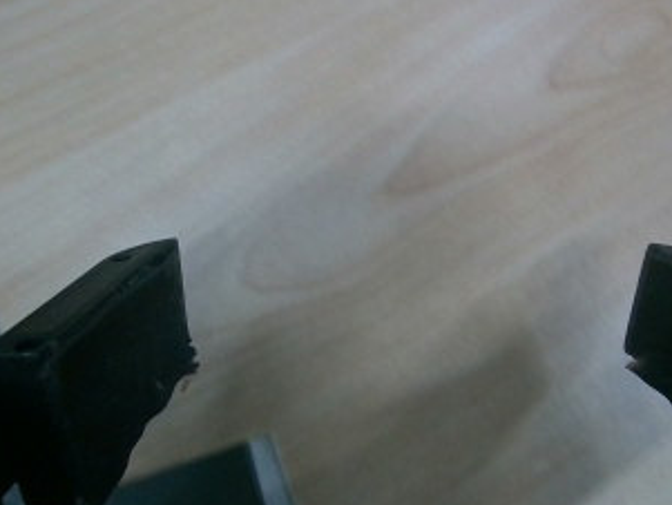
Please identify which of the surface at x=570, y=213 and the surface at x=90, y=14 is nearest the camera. The surface at x=570, y=213.
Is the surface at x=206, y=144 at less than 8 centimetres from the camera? No.
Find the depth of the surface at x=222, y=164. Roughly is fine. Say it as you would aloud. Thirteen centimetres.
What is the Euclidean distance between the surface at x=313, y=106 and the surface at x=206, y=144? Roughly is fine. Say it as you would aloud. Three centimetres.
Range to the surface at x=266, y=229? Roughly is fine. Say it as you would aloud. Twelve centimetres.
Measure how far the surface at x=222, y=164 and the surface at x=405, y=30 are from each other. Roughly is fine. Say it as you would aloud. Six centimetres.
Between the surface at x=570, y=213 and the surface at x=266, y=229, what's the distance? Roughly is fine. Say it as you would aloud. Eight centimetres.
